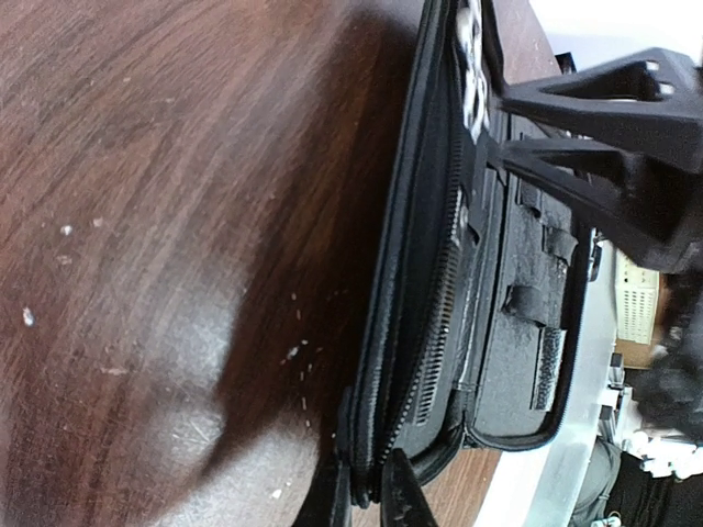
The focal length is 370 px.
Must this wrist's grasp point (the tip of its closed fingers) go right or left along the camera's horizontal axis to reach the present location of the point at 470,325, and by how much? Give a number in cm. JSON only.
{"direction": "right", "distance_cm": 5.0}

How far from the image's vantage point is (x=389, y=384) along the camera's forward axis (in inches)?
3.52

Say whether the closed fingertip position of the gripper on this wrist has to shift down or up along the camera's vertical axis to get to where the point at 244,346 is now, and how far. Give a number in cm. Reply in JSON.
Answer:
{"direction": "up", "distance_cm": 3.3}

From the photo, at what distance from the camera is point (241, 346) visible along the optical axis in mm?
98

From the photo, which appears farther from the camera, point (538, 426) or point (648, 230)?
point (538, 426)

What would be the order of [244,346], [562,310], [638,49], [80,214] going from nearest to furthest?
1. [80,214]
2. [244,346]
3. [562,310]
4. [638,49]

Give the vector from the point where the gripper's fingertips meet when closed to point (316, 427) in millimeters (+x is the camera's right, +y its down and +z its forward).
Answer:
(-16, -1, 24)

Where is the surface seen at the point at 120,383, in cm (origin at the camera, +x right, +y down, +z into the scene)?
(-5.8, 2.6, 7.4)

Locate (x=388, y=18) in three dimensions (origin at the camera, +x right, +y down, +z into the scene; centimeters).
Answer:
(1.2, -11.5, 13.8)

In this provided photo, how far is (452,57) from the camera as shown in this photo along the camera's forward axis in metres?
0.115

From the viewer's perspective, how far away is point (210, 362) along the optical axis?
0.299ft

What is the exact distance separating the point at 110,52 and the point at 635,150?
6.35 inches

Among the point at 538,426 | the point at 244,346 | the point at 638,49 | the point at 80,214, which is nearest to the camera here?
the point at 80,214

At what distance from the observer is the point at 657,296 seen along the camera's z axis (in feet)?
1.670

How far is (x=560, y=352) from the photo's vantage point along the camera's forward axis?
0.208m

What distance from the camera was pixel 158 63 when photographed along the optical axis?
0.076m

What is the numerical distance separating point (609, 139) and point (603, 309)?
513mm

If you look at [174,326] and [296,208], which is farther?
[296,208]

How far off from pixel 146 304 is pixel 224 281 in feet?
0.073

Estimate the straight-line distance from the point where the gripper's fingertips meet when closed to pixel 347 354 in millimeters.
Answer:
42

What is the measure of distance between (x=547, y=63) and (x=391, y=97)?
30.6cm

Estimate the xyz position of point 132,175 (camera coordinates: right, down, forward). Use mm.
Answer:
(-55, -24, 75)

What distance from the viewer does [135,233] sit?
0.077m

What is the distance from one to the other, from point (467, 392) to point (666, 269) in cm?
10.7

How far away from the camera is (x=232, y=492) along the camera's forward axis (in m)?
0.094

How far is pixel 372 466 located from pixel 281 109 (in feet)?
0.344

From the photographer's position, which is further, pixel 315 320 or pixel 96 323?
pixel 315 320
